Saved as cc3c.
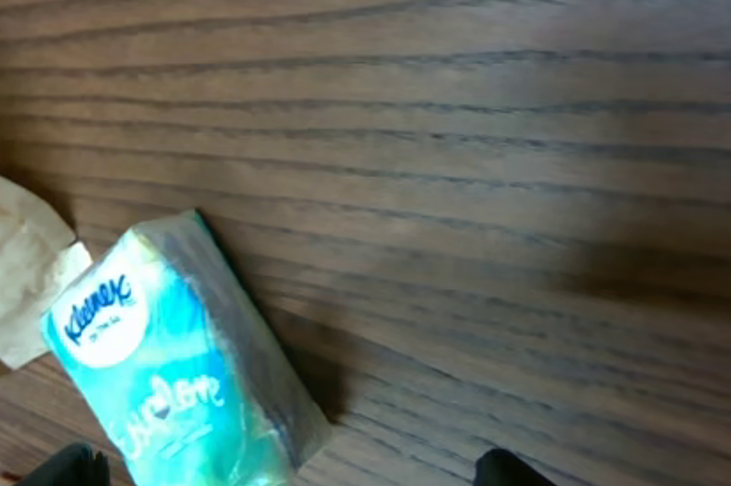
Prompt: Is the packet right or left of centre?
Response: left

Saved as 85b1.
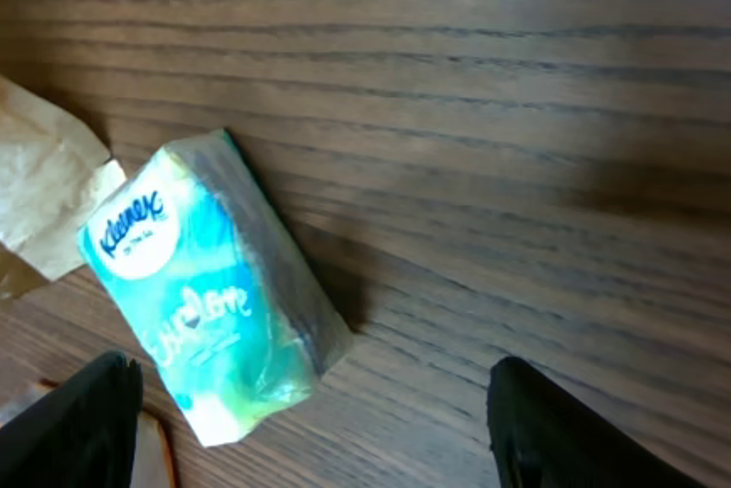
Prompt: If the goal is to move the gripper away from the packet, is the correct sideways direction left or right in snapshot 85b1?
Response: right

